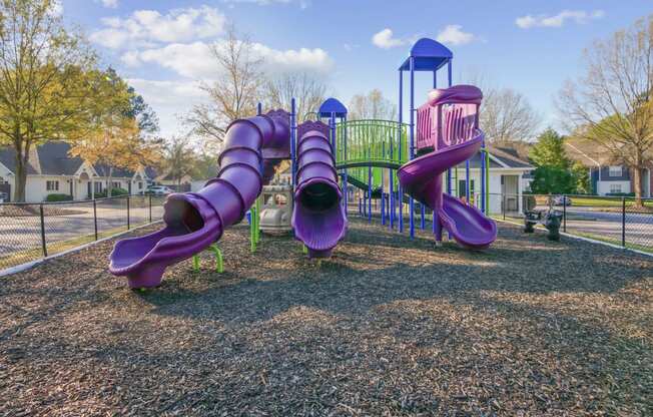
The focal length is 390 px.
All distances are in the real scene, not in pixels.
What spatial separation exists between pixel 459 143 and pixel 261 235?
22.4ft

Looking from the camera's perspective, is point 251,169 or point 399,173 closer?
point 251,169

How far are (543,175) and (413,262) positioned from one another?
26.7m

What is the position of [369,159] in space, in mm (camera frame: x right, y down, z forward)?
(1358, -1550, 12383)

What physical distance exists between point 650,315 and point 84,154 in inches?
1516

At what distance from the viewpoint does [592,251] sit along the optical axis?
30.3 feet

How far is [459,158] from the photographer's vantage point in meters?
8.53

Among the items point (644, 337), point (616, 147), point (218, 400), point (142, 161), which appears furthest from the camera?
point (142, 161)

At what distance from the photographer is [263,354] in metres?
3.63

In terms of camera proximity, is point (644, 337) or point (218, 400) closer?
point (218, 400)

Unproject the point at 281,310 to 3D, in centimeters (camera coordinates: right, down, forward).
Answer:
(-57, 131, 498)

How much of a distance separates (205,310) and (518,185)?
22.2 m

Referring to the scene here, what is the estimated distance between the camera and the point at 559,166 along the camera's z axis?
31062 millimetres

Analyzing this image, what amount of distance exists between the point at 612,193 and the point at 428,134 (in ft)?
134

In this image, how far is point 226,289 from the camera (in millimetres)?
6148

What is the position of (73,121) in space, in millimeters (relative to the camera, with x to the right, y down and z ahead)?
(-13888, -4758, 21312)

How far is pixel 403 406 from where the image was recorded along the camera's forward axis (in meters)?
2.77

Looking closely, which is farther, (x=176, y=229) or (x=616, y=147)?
(x=616, y=147)

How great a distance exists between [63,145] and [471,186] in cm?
4242

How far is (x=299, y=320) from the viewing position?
15.0 ft

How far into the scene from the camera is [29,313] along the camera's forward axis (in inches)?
200

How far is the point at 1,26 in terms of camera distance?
1978 cm

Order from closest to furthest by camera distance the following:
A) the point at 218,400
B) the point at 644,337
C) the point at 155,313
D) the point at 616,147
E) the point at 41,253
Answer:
1. the point at 218,400
2. the point at 644,337
3. the point at 155,313
4. the point at 41,253
5. the point at 616,147
